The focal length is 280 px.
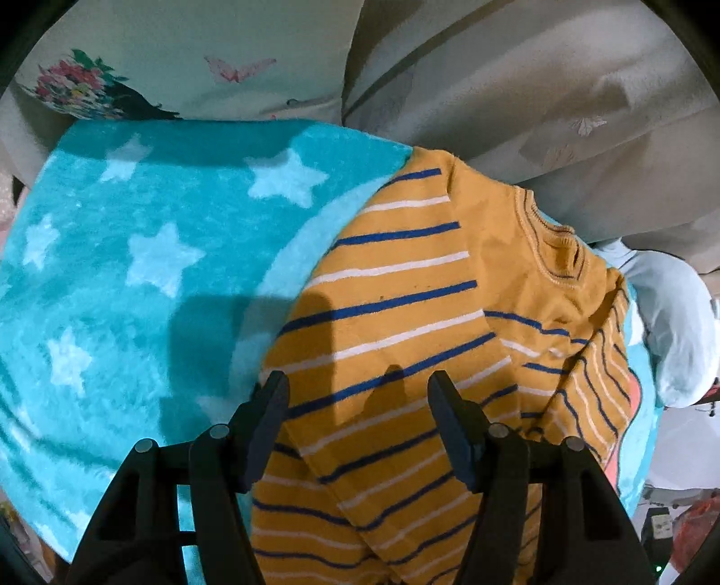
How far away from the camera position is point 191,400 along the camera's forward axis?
12.0 cm

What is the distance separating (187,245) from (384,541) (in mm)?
211

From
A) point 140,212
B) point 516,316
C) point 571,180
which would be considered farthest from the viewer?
point 571,180

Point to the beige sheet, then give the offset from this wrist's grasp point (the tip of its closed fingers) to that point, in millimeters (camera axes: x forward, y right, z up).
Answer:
[518, 90], offset (21, 135, 215)

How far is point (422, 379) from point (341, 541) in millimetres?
114

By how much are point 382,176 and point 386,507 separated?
0.21 metres

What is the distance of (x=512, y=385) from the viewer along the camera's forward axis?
0.17 metres

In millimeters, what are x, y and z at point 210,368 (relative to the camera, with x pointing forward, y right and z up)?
(126, -76, -34)

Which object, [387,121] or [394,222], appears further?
[387,121]

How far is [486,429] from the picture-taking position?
0.07m

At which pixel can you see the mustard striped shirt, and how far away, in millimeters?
(419, 306), 160 millimeters

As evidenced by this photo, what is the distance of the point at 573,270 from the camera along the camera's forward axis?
0.666 feet

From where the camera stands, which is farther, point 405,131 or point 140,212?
point 405,131

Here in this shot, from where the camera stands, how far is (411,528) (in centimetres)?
12.9

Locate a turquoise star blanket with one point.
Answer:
(148, 252)

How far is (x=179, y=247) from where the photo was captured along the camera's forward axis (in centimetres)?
13.3

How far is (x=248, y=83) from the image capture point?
131mm

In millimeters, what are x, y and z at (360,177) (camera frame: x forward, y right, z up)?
(172, 1, 84)

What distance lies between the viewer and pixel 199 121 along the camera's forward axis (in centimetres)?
15.1

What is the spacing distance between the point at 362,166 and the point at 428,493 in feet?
0.72
